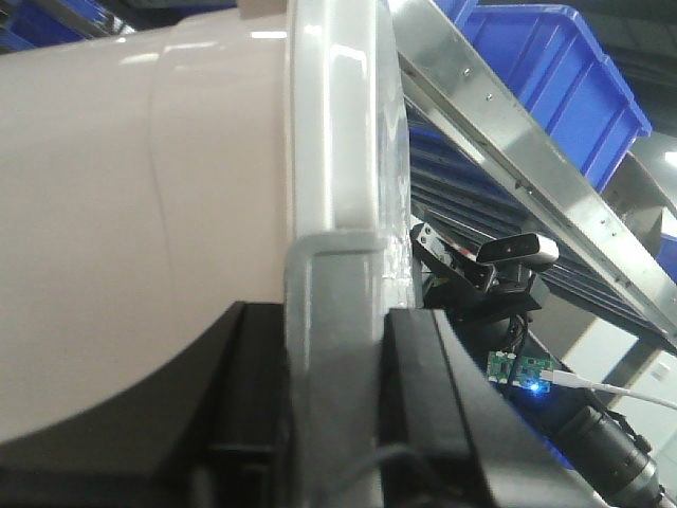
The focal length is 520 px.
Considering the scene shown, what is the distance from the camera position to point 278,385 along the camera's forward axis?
87 mm

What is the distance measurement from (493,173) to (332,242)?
0.77 m

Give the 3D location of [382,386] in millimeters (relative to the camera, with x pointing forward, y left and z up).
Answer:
(96, -10, -29)

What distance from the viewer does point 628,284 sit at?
94.1 centimetres

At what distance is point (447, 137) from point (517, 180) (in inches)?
5.95

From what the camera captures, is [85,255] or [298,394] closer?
[298,394]

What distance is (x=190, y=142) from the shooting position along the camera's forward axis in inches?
5.95

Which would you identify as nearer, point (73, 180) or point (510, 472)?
point (510, 472)

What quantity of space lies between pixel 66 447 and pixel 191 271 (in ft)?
0.30

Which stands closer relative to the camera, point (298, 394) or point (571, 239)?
point (298, 394)

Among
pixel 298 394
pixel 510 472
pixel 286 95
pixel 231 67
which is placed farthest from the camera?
pixel 231 67

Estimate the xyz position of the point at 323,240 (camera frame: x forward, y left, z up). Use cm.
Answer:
(9.4, 0.1, -0.2)

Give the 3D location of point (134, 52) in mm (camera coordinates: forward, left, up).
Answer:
(153, 55, 52)

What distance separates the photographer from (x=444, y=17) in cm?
63.6

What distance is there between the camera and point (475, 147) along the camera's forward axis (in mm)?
772

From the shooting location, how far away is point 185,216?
15.2 cm

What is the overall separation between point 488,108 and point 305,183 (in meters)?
0.68

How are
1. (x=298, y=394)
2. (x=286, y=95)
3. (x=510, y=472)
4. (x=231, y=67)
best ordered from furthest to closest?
(x=231, y=67) > (x=286, y=95) > (x=298, y=394) > (x=510, y=472)

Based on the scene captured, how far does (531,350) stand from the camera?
1.381ft

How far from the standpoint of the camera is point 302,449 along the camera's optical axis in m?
0.09

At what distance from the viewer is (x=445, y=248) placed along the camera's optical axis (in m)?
0.42

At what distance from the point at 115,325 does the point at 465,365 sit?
0.11 m

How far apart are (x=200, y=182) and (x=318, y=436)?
0.08m
